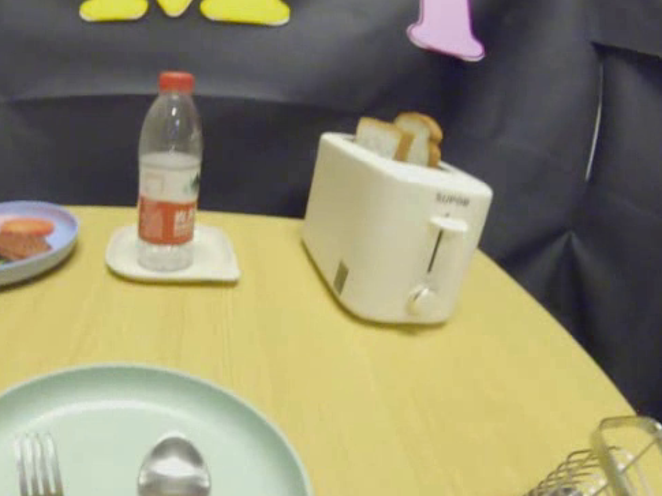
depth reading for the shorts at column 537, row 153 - not in this picture
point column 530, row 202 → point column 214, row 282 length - 29.8in
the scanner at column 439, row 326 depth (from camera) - not in frame
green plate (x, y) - column 247, row 488
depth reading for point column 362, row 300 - 16.2in
